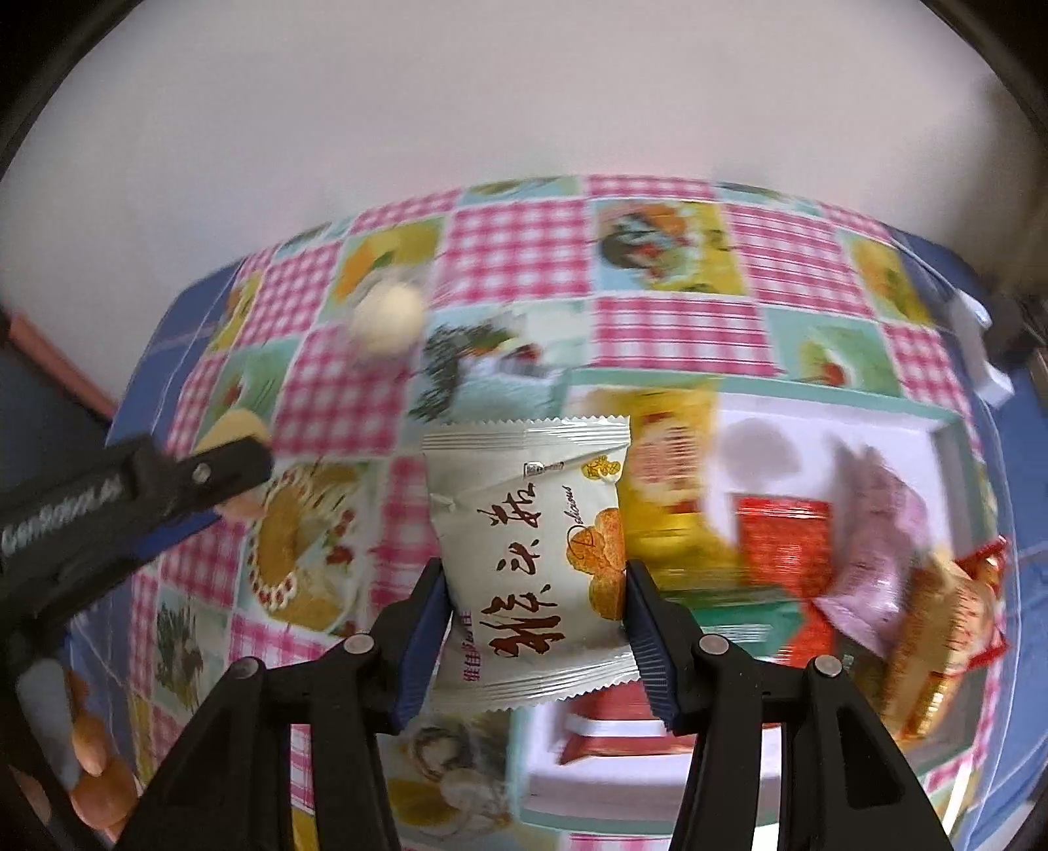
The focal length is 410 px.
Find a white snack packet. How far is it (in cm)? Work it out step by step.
Position in the image: (530, 544)
Endpoints: (443, 567), (624, 563)
Apparent size = sqrt((624 - 443)^2 + (567 - 563)^2) = 181 px
True size ≈ 5.0 cm
Depth = focal length * true size / apparent size = 410 * 5.0 / 181 = 11.3 cm
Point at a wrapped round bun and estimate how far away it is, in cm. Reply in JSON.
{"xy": [388, 317], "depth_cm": 24.4}
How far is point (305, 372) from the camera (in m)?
0.290
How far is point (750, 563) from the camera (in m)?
0.175
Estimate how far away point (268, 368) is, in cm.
30.3
